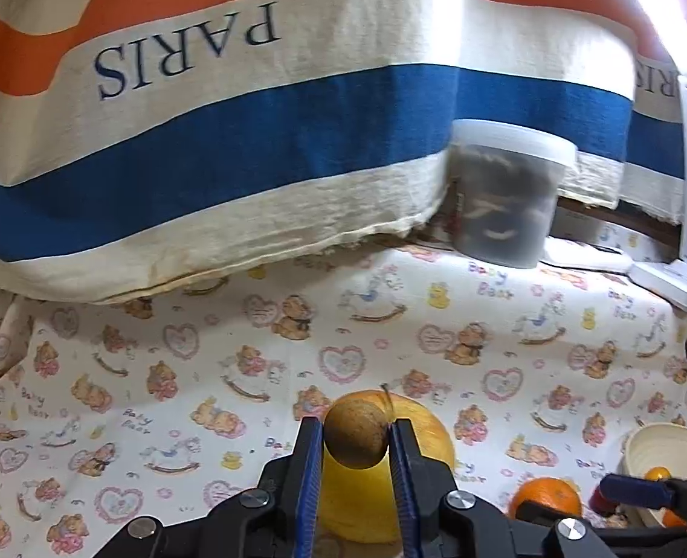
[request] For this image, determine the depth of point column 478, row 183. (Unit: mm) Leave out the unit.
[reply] 262
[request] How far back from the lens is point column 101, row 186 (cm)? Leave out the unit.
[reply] 19.9
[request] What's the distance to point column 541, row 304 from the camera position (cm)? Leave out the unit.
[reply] 25.4
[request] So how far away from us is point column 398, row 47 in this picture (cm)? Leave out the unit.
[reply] 19.9
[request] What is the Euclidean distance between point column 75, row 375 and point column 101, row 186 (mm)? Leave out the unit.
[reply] 190
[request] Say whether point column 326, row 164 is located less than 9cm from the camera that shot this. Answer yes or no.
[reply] no
